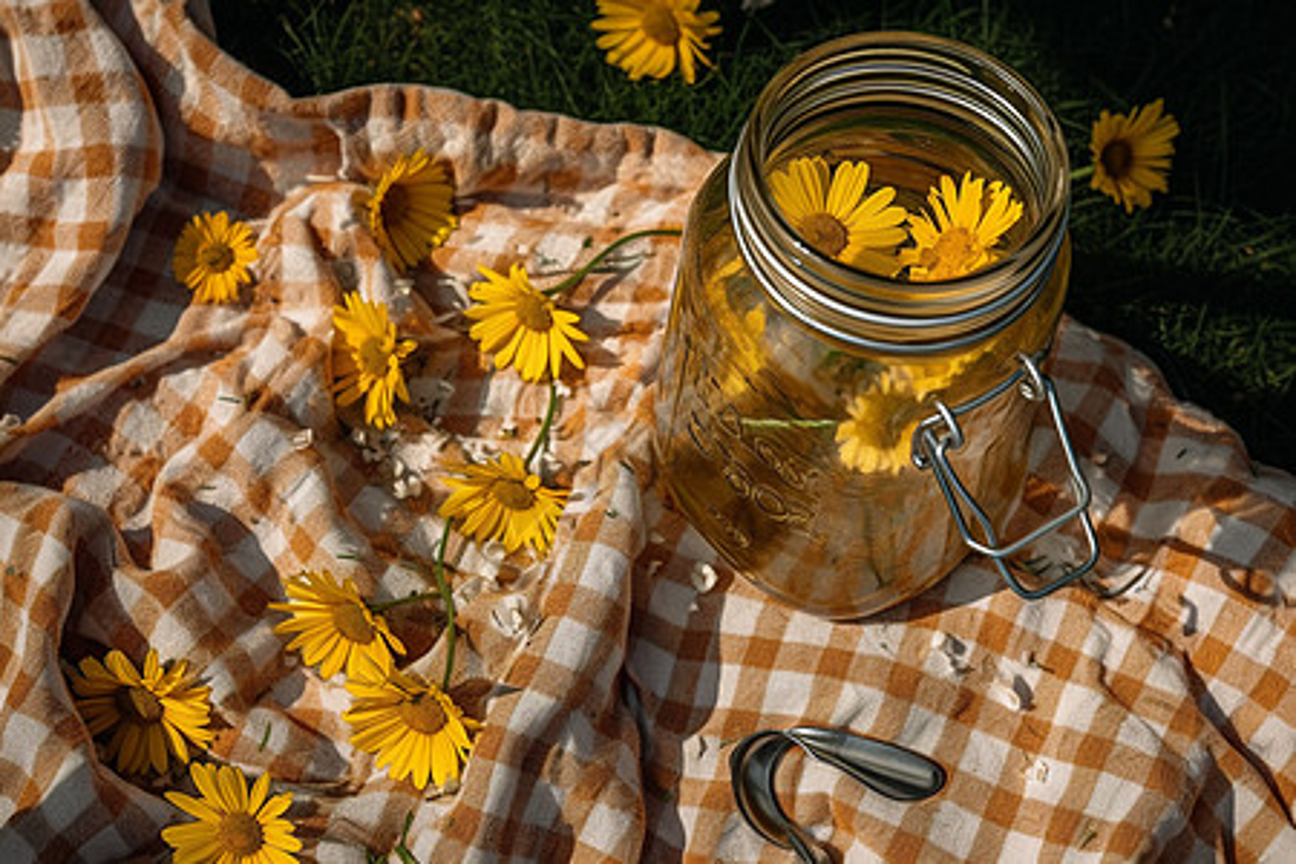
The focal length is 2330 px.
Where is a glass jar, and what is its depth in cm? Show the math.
Pixel: (868, 344)
Endpoints: (822, 614), (914, 38)
Size in pixels = √((914 - 822)² + (614 - 38)²) = 583 px
True size ≈ 15.7 cm
Depth = focal length · true size / size in pixels = 2330 · 15.7 / 583 = 62.7 cm
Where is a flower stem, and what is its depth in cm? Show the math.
Pixel: (447, 600)
Endpoints: (447, 519), (447, 689)
Size in pixels = 689 - 519 = 170 px
True size ≈ 5.0 cm
Depth = focal length · true size / size in pixels = 2330 · 5.0 / 170 = 68.5 cm
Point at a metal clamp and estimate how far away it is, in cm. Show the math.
Pixel: (963, 499)
Endpoints: (972, 401), (1052, 591)
Size in pixels = √((1052 - 972)² + (591 - 401)²) = 206 px
True size ≈ 5.3 cm
Depth = focal length · true size / size in pixels = 2330 · 5.3 / 206 = 59.9 cm
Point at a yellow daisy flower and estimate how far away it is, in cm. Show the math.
Pixel: (142, 709)
Endpoints: (70, 675), (208, 744)
Size in pixels = √((208 - 70)² + (744 - 675)²) = 154 px
True size ≈ 4.5 cm
Depth = focal length · true size / size in pixels = 2330 · 4.5 / 154 = 68.1 cm
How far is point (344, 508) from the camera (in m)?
0.713
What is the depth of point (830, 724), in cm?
69.0
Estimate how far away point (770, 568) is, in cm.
68.8
